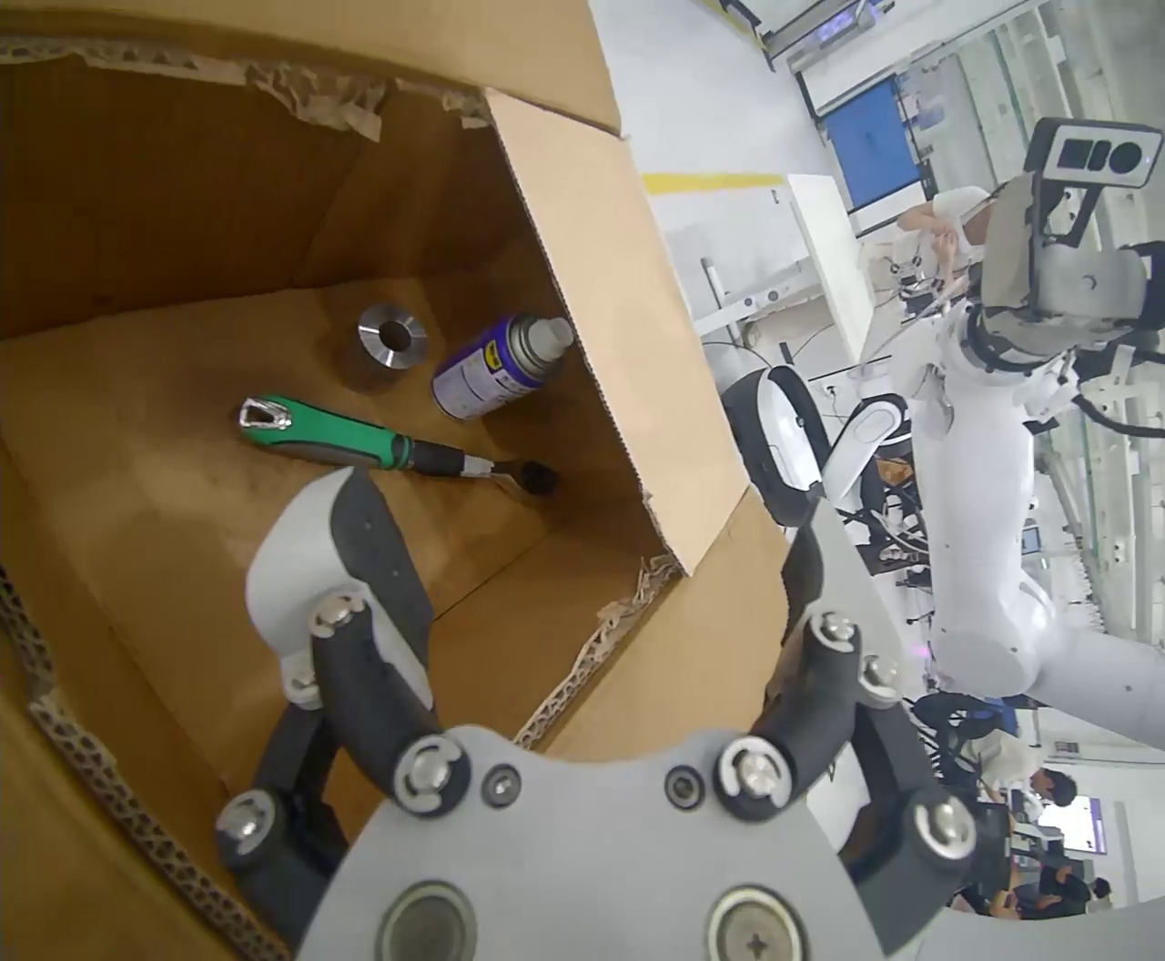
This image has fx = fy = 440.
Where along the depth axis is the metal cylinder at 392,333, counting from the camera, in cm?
24.3 cm
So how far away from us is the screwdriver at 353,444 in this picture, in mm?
241 mm
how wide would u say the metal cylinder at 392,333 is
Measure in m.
0.035 m
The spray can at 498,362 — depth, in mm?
247 mm
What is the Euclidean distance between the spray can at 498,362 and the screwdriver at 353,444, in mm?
94 mm
